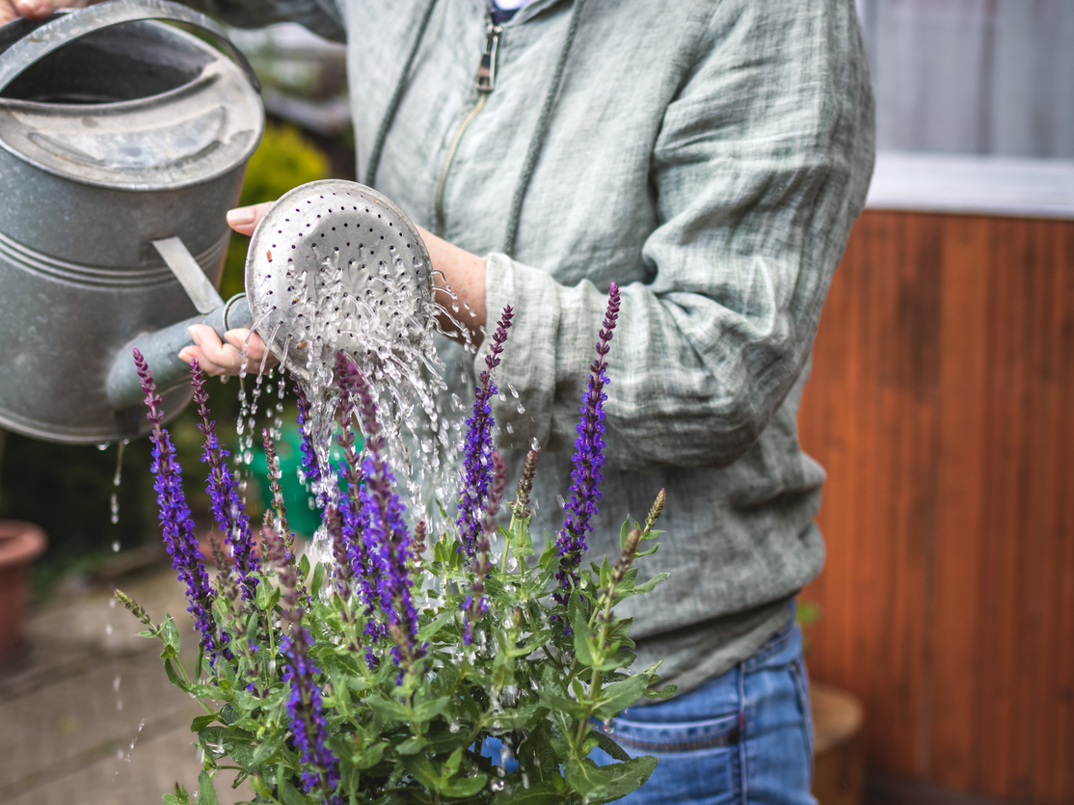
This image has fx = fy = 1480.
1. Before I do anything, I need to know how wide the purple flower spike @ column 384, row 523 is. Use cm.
2.8 cm
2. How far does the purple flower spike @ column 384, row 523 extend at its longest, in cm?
15.3 cm
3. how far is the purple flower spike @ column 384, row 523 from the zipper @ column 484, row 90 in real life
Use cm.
43.2 cm
